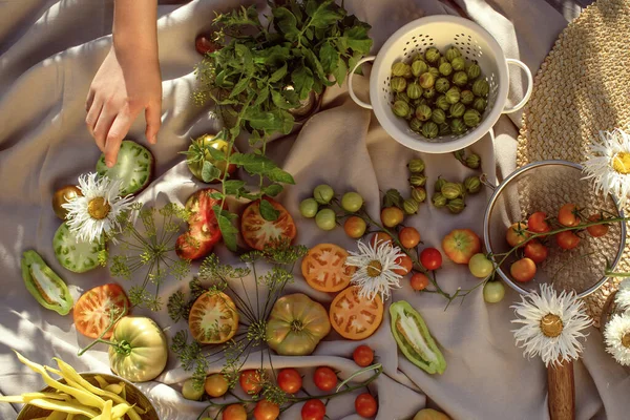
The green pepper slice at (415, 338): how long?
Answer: 0.11 meters
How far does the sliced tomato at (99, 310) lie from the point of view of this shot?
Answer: 1.30 meters
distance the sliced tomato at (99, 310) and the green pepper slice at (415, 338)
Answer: 0.43 meters
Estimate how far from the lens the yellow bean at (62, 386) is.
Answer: 1.16 meters
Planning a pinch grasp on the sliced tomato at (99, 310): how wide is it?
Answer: 0.08 meters
